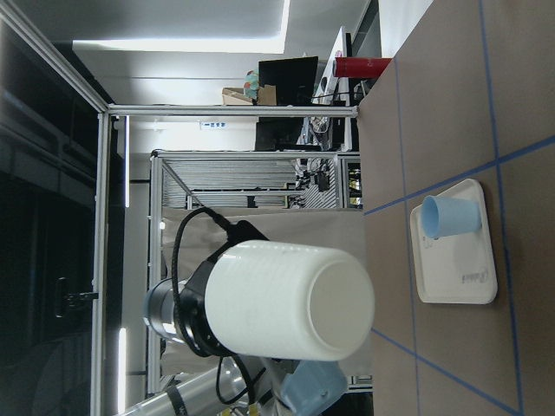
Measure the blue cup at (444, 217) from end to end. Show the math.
True size ≈ 10.2 cm
Edges: (421, 217), (480, 217)
Apparent size = 480 − 421 = 59 px
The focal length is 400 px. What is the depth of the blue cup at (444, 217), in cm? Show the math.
Depth = focal length × true size ÷ apparent size = 400 × 10.2 ÷ 59 = 69.2 cm
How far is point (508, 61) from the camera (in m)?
0.621
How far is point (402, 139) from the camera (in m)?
1.065
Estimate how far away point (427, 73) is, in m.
0.908
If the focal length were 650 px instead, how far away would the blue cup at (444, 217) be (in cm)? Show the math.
Depth = focal length × true size ÷ apparent size = 650 × 10.2 ÷ 59 = 112.4 cm
